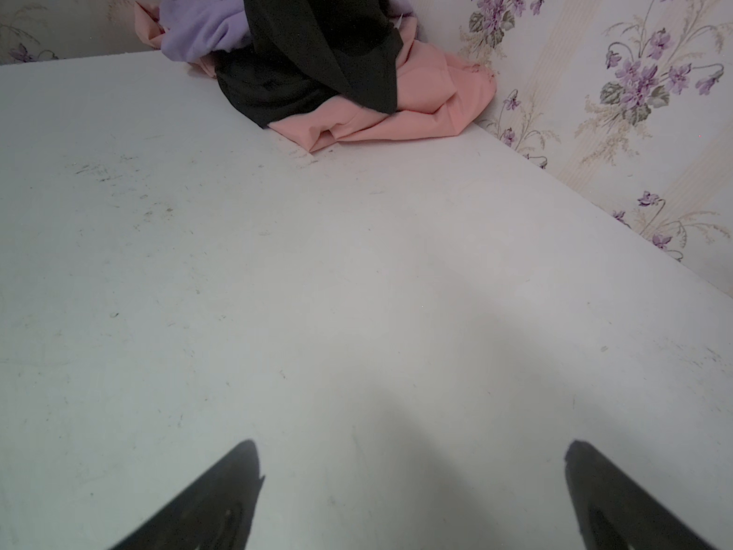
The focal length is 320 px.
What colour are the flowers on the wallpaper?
purple
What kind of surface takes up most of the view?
a scuffed white surface
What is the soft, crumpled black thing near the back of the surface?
a piece of cloth
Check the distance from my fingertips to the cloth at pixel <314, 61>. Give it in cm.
34
